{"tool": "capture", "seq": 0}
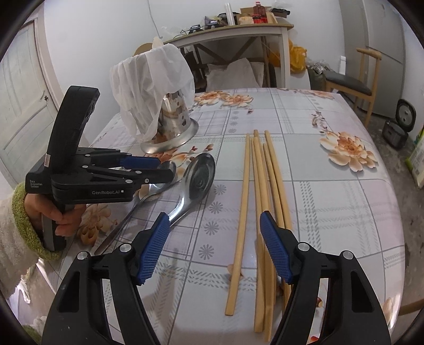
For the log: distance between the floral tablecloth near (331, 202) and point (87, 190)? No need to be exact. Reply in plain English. ~24 centimetres
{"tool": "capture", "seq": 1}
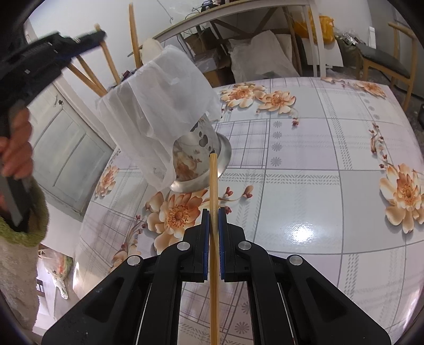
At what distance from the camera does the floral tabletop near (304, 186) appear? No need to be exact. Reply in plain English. Roughly 17 centimetres.
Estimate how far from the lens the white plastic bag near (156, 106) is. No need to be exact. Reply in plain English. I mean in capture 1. The white plastic bag near (156, 106) sits about 12 centimetres away.
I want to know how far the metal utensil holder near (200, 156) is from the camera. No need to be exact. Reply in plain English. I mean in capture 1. It's about 20 centimetres away.
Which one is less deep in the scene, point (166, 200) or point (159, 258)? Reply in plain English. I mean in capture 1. Point (159, 258) is in front.
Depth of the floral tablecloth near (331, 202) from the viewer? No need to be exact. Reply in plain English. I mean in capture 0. I'd estimate 14 centimetres.
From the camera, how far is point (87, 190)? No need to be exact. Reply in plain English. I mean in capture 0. About 10 centimetres.
